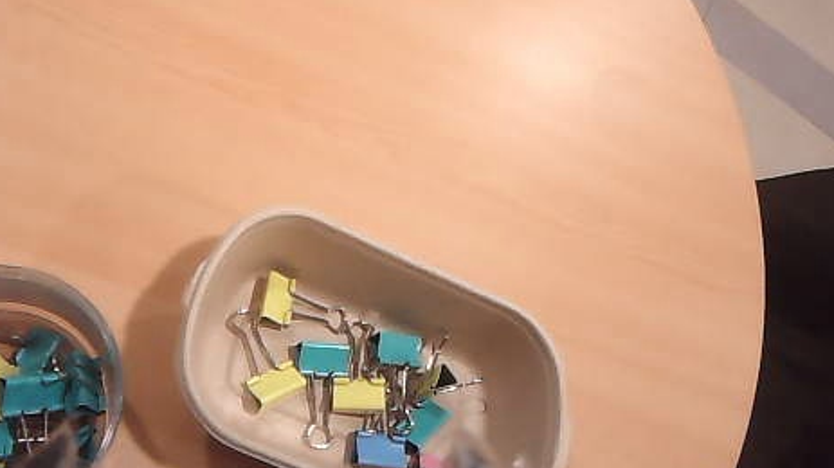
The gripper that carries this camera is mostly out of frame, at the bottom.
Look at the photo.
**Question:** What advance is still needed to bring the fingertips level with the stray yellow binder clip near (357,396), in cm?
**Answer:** roughly 22.3 centimeters

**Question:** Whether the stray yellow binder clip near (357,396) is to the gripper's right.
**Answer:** yes

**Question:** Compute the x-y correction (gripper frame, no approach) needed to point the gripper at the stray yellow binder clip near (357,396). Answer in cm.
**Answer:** right: 1.6 centimeters, down: 22.3 centimeters

